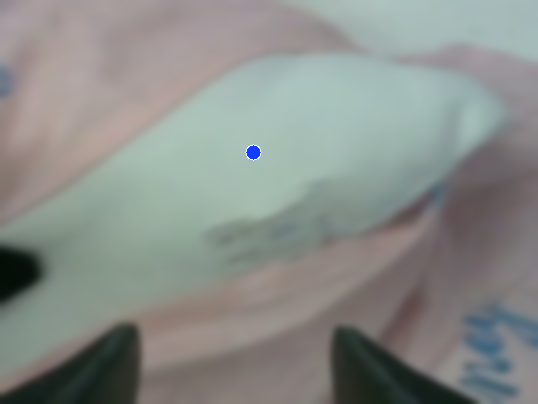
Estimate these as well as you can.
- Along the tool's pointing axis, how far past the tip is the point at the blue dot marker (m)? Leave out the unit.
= 0.086
